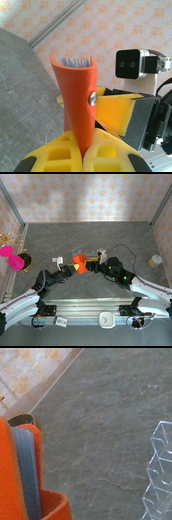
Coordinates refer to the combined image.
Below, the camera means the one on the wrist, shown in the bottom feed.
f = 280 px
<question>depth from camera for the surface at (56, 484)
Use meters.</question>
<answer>0.466</answer>
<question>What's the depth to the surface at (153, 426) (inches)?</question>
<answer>17.6</answer>
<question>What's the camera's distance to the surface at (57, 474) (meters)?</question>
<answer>0.482</answer>
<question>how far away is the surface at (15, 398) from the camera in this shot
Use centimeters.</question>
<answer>75.1</answer>
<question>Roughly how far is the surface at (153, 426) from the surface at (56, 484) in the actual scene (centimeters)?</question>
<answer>18.3</answer>
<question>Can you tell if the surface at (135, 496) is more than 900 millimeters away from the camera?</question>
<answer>no</answer>
